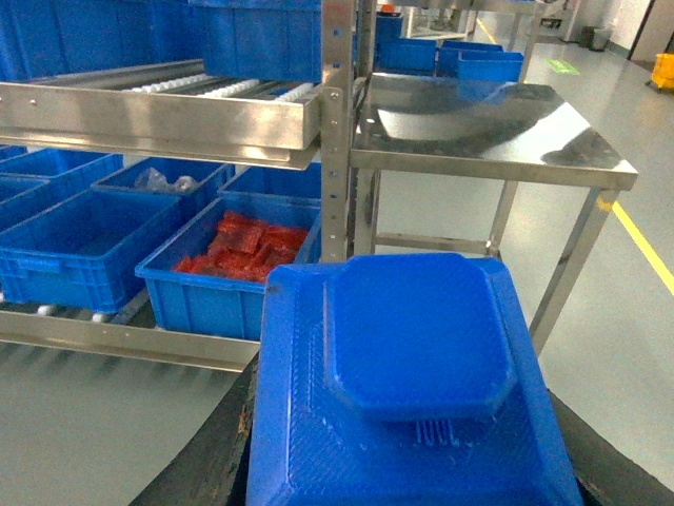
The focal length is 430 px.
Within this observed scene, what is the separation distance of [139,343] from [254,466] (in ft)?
3.53

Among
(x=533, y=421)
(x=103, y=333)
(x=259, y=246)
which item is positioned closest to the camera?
(x=533, y=421)

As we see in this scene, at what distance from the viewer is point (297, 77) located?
107.5cm

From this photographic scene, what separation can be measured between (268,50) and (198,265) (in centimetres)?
56.8

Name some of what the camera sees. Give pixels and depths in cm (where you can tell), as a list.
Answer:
- blue bin (63, 280): 102.2 cm
- bottom shelf (106, 341)

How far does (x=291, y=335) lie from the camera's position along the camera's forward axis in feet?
0.23

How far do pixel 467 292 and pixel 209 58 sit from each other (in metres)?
1.20

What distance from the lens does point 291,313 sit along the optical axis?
0.07 meters

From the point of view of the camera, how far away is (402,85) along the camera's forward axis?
4.118 ft

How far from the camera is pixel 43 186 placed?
139.2 cm

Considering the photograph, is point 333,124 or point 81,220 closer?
point 333,124

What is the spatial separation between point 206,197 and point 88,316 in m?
0.57

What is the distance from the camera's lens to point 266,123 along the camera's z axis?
0.65 metres

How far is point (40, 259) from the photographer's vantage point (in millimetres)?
985

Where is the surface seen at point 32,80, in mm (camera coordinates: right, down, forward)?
(-549, -321, 739)

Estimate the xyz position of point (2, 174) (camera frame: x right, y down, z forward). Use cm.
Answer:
(-115.1, -30.1, 141.7)

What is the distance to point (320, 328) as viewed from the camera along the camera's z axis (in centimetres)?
6.9

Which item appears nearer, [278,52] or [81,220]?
[278,52]
